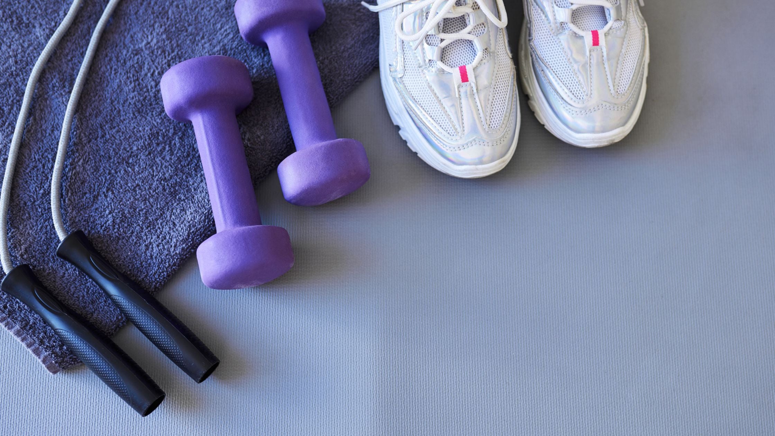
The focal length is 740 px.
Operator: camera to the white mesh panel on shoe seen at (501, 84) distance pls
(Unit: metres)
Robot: 0.596 m.
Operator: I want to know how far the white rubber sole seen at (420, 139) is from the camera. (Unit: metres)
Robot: 0.605 m.
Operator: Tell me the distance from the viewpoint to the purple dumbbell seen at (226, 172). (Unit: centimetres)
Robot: 56.0 cm.
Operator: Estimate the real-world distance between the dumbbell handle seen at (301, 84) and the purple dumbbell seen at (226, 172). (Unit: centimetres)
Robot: 8.9 cm.
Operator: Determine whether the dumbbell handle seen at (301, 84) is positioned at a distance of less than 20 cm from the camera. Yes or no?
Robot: No.
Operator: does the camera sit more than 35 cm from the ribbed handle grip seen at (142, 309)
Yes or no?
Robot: Yes.
